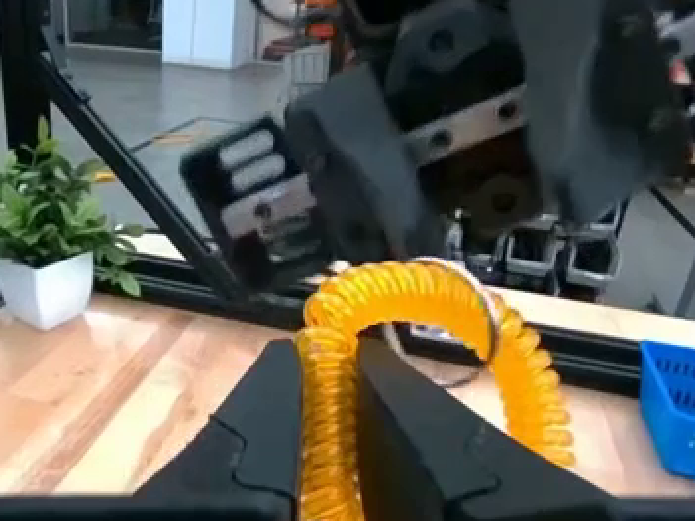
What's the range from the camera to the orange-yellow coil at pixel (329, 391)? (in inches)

Approximately 3.8in

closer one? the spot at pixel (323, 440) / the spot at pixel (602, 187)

The spot at pixel (323, 440)

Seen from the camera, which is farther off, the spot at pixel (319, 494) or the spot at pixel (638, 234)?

The spot at pixel (638, 234)

